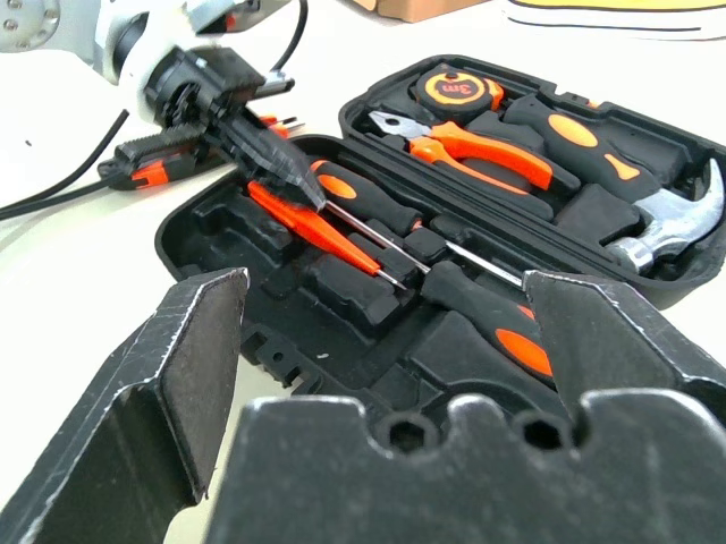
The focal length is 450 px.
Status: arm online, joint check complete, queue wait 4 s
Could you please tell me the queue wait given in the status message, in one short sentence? The queue wait is 4 s.
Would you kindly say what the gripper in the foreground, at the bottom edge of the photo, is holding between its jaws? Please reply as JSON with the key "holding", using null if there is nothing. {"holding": null}
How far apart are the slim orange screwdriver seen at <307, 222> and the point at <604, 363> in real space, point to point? about 0.196 metres
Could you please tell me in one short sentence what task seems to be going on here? A robot arm seems to be picking up or placing a tool in an open toolkit case.
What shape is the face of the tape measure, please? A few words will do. Round, like a disc
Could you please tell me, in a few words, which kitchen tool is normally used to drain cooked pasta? A colander
